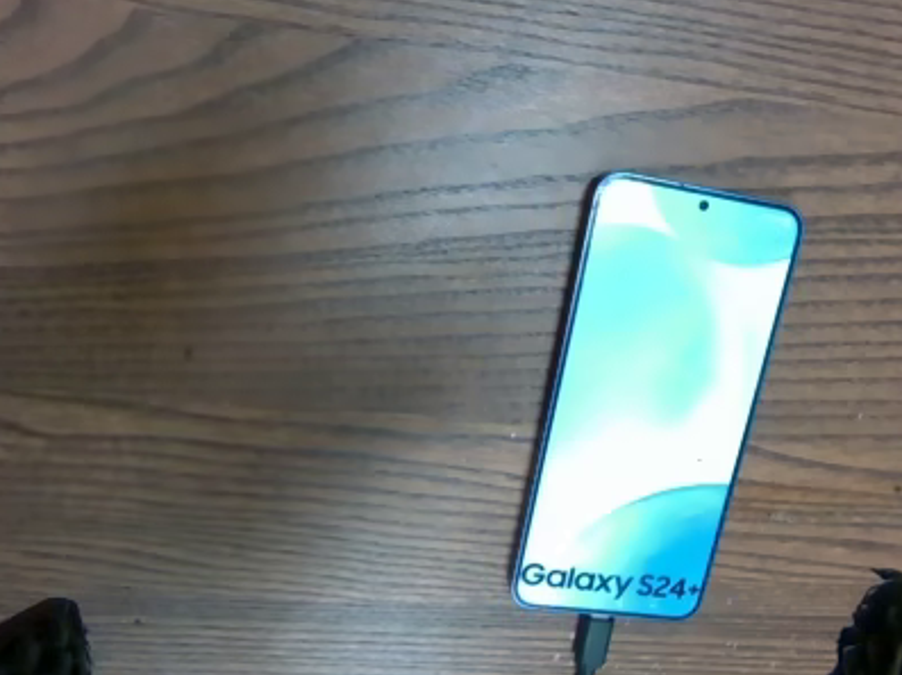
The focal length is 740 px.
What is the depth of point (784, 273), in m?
0.253
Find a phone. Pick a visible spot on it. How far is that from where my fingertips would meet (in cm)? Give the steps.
Where the fingertips would meet: pixel (442, 640), depth ~ 9.5 cm
Phone: pixel (687, 248), depth ~ 24.7 cm
Ahead = object depth - fingertip depth = 24.7 - 9.5 = 15.2 cm
Right of the fingertips ~ 8.0 cm
Down from the fingertips ~ -7.7 cm
Straight-line distance = sqrt(ahead**2 + right**2 + down**2) = sqrt(15.2**2 + 8.0**2 + (-7.7)**2) = 18.8 cm
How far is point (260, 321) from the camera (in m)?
0.243
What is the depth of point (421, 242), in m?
0.244
